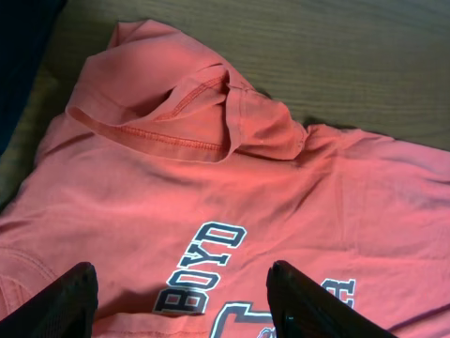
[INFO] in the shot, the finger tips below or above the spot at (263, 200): below
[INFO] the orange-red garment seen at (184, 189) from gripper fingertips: 16cm
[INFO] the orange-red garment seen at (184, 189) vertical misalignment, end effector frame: 5cm down
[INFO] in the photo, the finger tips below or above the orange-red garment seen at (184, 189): below
